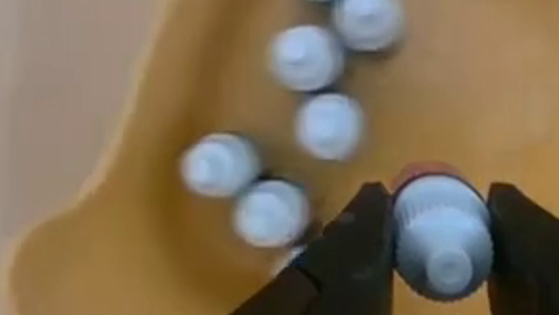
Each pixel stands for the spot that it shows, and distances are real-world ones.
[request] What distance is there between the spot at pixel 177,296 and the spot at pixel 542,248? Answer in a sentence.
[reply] That's roughly 12.7 centimetres.
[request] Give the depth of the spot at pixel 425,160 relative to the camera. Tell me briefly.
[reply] Roughly 20.0 centimetres from the viewpoint.
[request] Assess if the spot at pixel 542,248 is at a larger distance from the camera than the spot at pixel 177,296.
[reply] No.
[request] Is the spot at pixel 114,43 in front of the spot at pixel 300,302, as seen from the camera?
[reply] No.
